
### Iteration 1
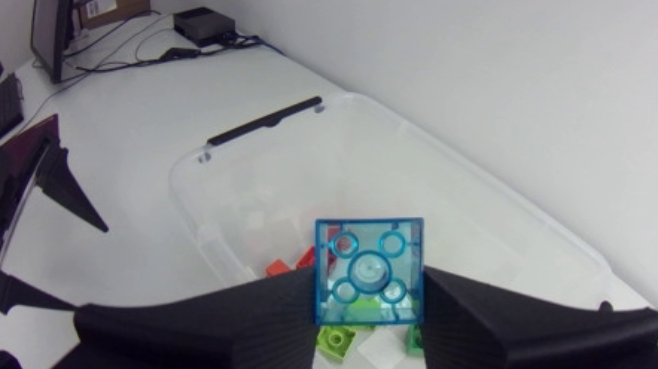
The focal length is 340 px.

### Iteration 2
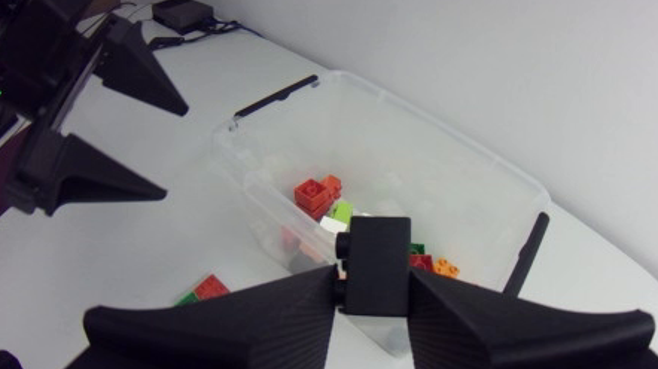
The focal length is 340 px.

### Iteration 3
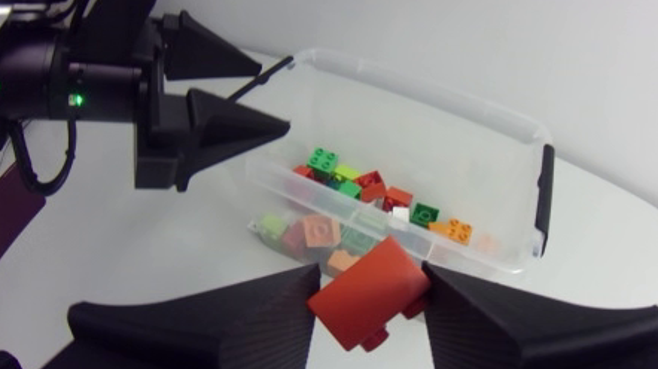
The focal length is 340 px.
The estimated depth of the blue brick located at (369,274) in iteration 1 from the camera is 3.6in.
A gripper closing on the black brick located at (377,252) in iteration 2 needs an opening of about 0.8in.
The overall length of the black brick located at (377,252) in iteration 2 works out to 1.2in.
